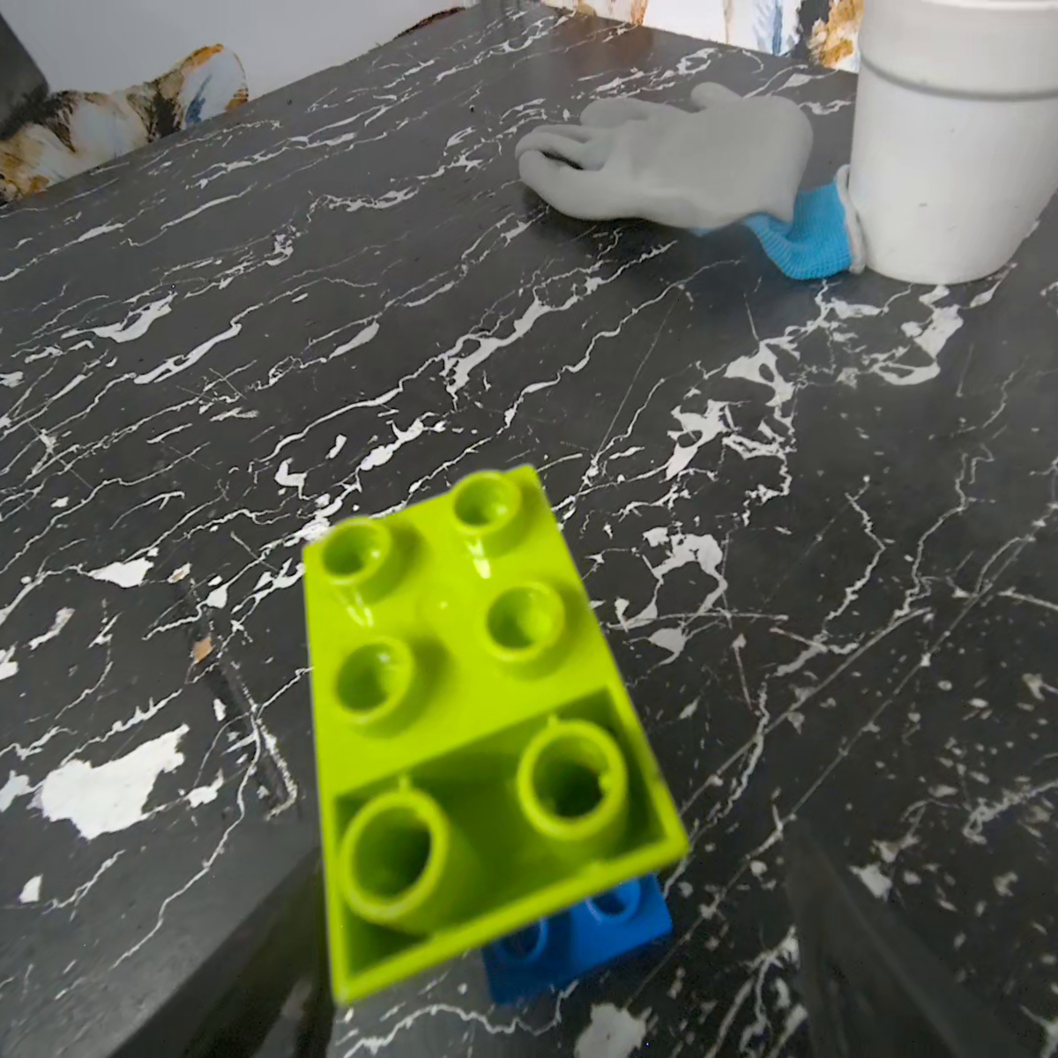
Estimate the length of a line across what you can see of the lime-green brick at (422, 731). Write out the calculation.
Physical size ≈ 3.2 cm
Endpoints: (317, 775), (610, 653)
Apparent size = √((610 − 317)² + (775 − 653)²) = 317 px
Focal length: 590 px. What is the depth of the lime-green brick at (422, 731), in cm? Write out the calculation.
Depth = focal length × physical size ÷ apparent size = 590 × 3.2 ÷ 317 = 6.0 cm
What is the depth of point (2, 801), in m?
0.162
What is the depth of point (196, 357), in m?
0.271
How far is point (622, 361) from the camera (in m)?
0.236
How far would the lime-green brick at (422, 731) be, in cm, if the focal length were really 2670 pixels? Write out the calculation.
Depth = focal length × physical size ÷ apparent size = 2670 × 3.2 ÷ 317 = 27.0 cm
